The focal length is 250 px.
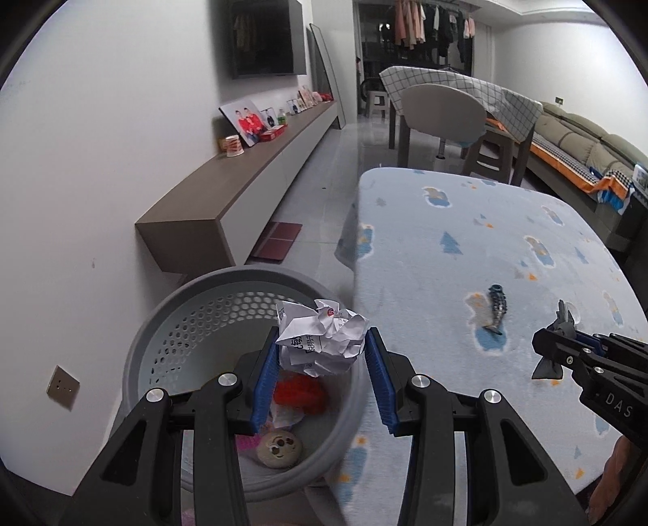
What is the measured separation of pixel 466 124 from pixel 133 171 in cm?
120.9

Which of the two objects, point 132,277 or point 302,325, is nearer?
point 302,325

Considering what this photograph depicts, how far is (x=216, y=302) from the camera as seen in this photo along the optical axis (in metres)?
0.313

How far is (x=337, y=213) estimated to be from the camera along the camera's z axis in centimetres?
125.2

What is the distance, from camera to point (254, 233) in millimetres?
775

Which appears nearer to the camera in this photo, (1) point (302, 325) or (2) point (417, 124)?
(1) point (302, 325)

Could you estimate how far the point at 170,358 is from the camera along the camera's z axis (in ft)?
0.888

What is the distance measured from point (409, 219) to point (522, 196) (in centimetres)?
40.2

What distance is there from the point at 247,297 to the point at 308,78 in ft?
9.517

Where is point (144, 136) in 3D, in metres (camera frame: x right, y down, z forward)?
(-0.564, -0.423, 0.540)

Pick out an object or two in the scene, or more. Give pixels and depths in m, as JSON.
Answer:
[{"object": "paper ball", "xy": [322, 337], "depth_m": 0.110}, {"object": "bin", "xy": [137, 348], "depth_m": 0.218}]

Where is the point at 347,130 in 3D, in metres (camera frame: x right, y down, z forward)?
(0.283, -1.746, 2.721)

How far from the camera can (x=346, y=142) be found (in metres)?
2.287

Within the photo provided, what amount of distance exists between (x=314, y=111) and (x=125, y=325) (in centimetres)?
192.2

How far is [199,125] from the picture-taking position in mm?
795

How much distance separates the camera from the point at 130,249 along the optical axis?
0.572 m

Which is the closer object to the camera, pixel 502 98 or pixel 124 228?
pixel 124 228

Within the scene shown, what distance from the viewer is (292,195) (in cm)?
140.4
